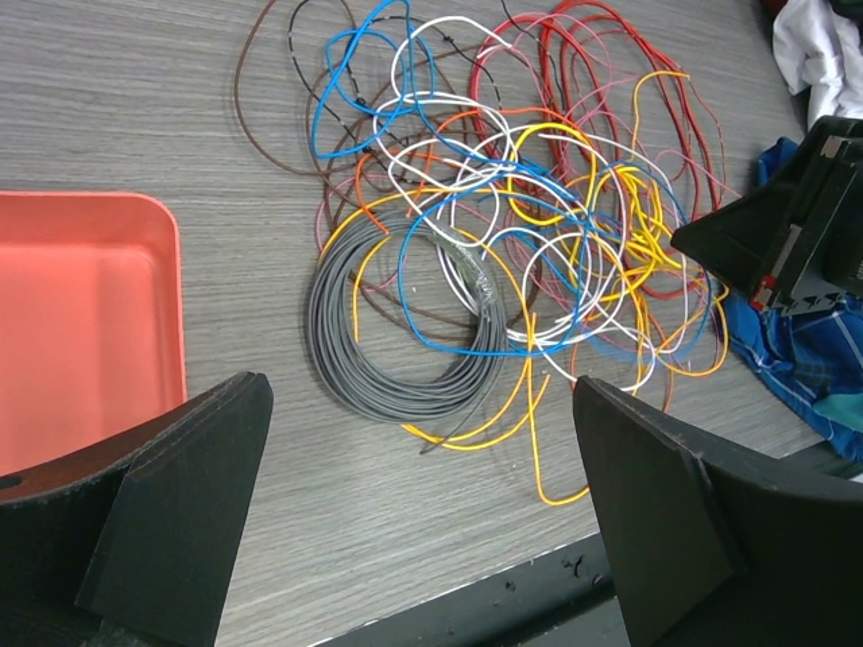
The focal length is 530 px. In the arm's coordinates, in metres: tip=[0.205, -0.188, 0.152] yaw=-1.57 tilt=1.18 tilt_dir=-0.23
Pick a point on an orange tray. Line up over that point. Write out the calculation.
Orange tray: pixel (91, 303)
Where the gripper would land: (290, 420)
Gap right in the image ≈ -0.092 m
Gap up in the image ≈ 0.048 m
Image right, in the arm's axes = (cos(yaw), sin(yaw)) = (cos(-1.57), sin(-1.57)) = (0.001, -1.000)
Image up, in the arm's axes = (-sin(yaw), cos(yaw)) = (1.000, 0.001)
Move = gap right · image right + gap up · image up = -0.092 · (0.001, -1.000) + 0.048 · (1.000, 0.001) = (0.048, 0.092) m
Target = tip + move = (0.205, -0.188) + (0.048, 0.092) = (0.253, -0.096) m
Length of the move = √(0.048² + 0.092²) = 0.104 m
Lined up already (within 0.02 m)? 0.104 ≥ 0.02, so no
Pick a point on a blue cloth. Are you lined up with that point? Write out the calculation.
Blue cloth: pixel (807, 356)
Where the gripper would land: (290, 420)
Gap right in the image ≈ 0.434 m
Gap up in the image ≈ 0.065 m
Image right, in the arm's axes = (cos(yaw), sin(yaw)) = (cos(-1.57), sin(-1.57)) = (0.001, -1.000)
Image up, in the arm's axes = (-sin(yaw), cos(yaw)) = (1.000, 0.001)
Move = gap right · image right + gap up · image up = 0.434 · (0.001, -1.000) + 0.065 · (1.000, 0.001) = (0.065, -0.434) m
Target = tip + move = (0.205, -0.188) + (0.065, -0.434) = (0.270, -0.622) m
Length of the move = √(0.065² + (-0.434)²) = 0.439 m
Lined up (within 0.02 m)? 0.439 ≥ 0.02, so no
